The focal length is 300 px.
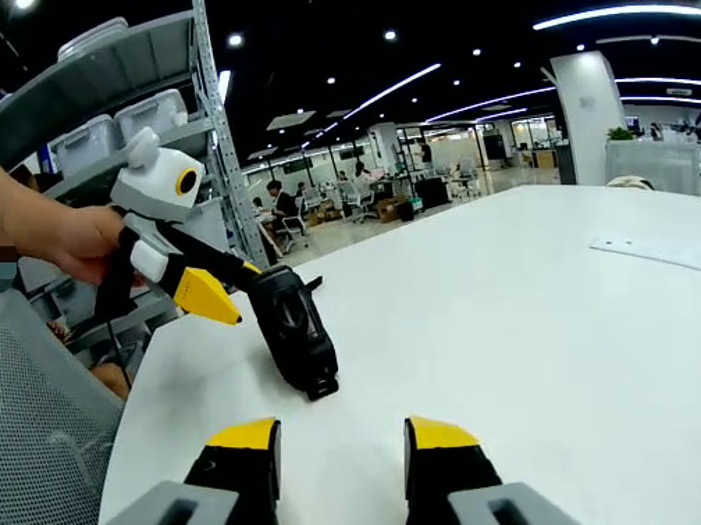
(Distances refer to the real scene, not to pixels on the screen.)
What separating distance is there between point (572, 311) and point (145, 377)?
0.47 meters

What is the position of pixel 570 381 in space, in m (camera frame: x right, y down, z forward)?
(0.138, 0.071, 0.133)

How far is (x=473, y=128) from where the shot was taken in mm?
5179

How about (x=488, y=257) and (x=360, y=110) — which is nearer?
(x=488, y=257)

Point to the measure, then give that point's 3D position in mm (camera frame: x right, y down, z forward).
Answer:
(294, 327), at (-40, 46, 202)

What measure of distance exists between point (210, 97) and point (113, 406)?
986mm

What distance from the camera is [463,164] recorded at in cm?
486.3

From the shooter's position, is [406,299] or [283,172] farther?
[283,172]

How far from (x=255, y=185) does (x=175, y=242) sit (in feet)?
18.04

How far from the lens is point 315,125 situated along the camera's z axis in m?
5.29

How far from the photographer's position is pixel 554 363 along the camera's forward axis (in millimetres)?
155

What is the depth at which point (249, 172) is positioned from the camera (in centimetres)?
524.6

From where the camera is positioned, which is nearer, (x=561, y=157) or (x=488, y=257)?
(x=488, y=257)

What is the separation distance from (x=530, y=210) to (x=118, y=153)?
1200mm

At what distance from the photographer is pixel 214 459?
2.61 inches

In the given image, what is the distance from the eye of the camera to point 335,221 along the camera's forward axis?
5444 millimetres

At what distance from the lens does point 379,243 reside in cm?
58.4

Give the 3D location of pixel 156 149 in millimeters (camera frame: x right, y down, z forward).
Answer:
(-165, -101, 199)
